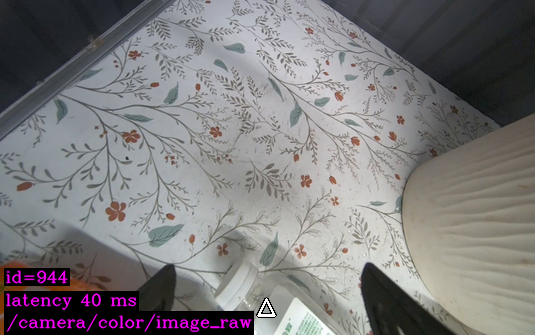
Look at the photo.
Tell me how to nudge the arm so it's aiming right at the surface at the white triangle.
Adjust 0.000 meters left and 0.095 meters down.
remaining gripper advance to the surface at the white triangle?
Around 0.038 meters forward.
